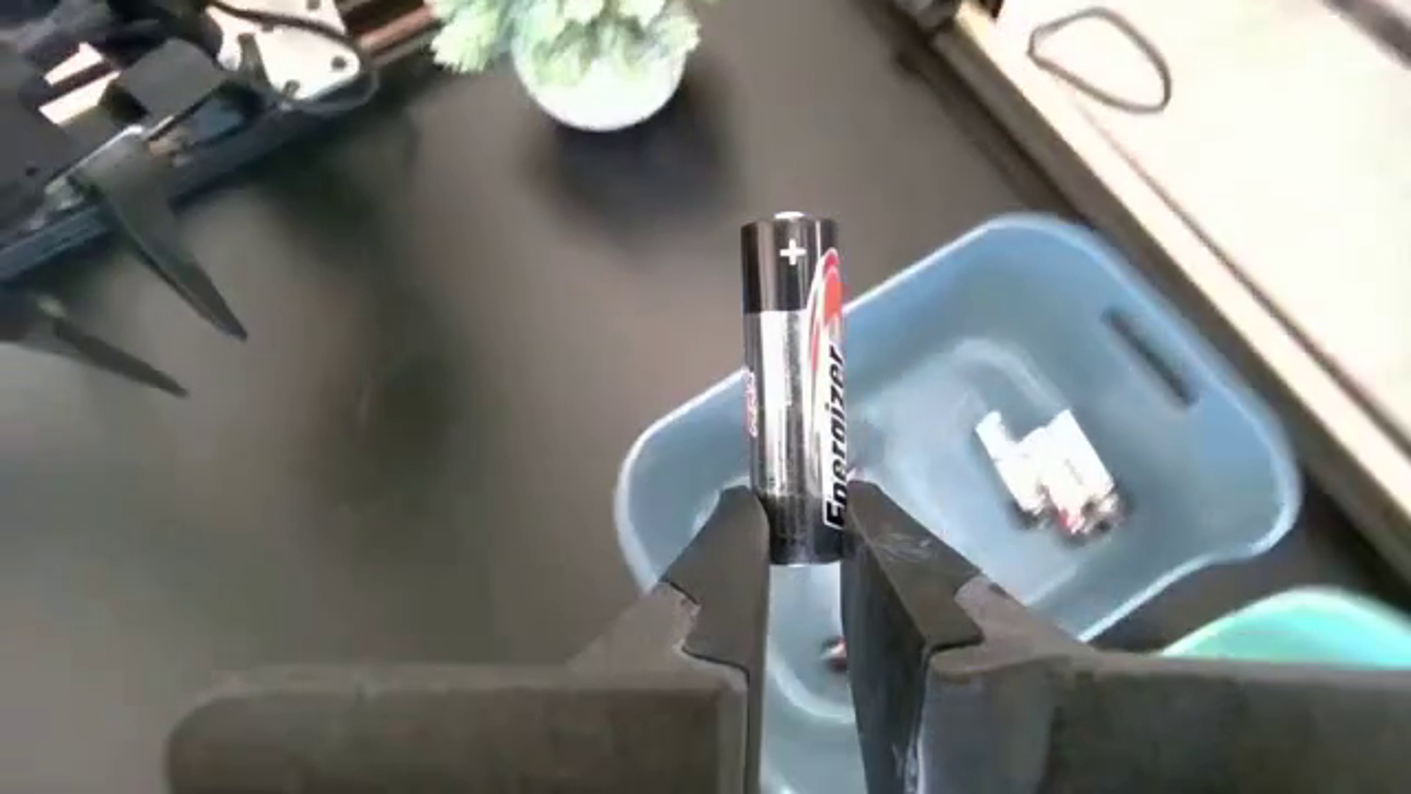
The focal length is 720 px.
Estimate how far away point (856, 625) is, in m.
0.087
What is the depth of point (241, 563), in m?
0.337
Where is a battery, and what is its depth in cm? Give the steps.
Pixel: (796, 378)
Opposite edges: (745, 389), (842, 387)
Apparent size = sqrt((842 - 745)**2 + (389 - 387)**2) = 97 px
Actual size ~ 1.4 cm
Depth = focal length * actual size / apparent size = 720 * 1.4 / 97 = 10.4 cm
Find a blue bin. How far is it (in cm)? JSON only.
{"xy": [1191, 451], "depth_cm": 27.9}
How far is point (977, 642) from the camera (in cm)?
6.1
